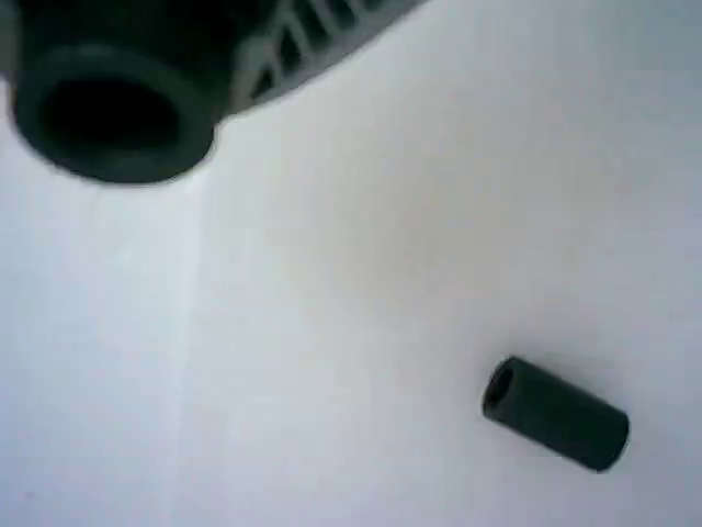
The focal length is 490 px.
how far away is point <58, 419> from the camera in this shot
9.8 in
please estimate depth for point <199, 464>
9.7 in
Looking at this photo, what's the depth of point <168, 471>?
9.6 in
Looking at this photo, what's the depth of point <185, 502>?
9.4 in
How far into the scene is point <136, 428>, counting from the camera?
9.8 in
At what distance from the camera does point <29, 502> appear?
9.2 in
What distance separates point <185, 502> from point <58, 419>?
3.0 in
